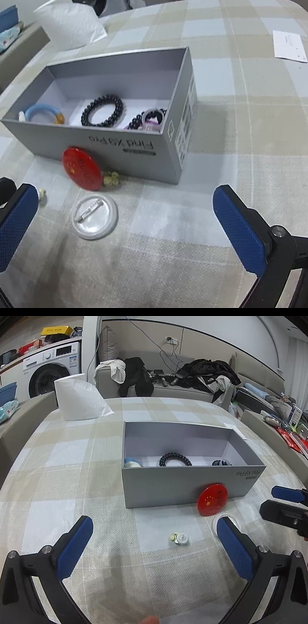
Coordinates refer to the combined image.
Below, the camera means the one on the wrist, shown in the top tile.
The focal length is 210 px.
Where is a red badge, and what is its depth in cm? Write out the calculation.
Position in the image: (82, 168)
Opposite edges: (65, 150), (99, 188)
Apparent size = sqrt((99 - 65)**2 + (188 - 150)**2) = 51 px
Real size ~ 4.4 cm
Depth = focal length * real size / apparent size = 210 * 4.4 / 51 = 18.1 cm
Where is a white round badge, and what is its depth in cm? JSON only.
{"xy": [94, 216], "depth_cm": 15.8}
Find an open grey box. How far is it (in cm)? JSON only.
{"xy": [107, 142], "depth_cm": 14.1}
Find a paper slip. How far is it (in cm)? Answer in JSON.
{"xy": [289, 47], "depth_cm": 21.4}
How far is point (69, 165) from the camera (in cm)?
17.7
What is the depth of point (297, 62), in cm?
19.3
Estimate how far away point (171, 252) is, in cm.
12.2
